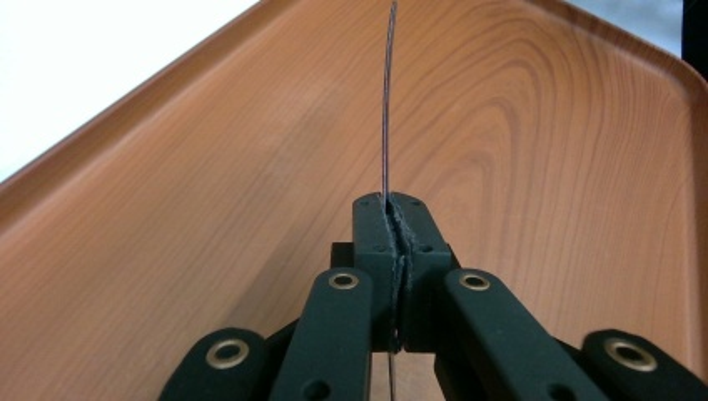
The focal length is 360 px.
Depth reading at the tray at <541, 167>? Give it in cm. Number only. 19.0
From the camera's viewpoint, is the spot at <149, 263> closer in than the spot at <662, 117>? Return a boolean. true
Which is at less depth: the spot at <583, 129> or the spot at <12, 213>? spot at <12, 213>
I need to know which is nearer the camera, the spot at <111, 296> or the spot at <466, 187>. spot at <111, 296>
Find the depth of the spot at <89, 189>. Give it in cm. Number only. 13.9
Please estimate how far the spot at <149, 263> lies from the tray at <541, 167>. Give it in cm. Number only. 18.7
